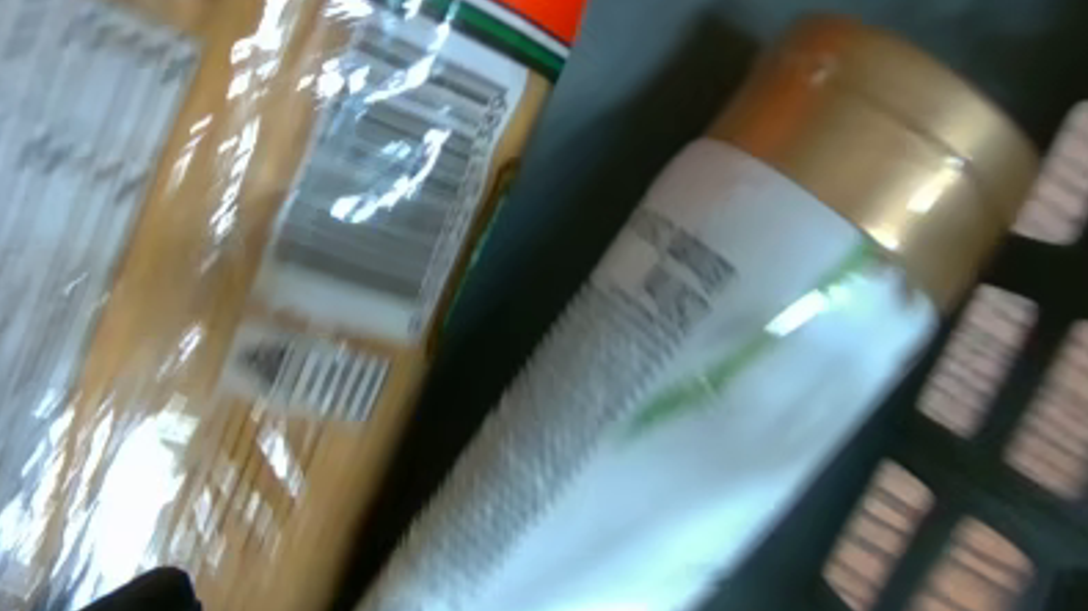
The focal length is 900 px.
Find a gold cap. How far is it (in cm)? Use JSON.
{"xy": [885, 141], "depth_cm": 12.7}
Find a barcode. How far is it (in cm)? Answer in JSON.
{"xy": [309, 375], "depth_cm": 12.9}
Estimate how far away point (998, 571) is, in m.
0.137
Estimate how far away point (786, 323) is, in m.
0.126
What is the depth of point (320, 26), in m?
0.118
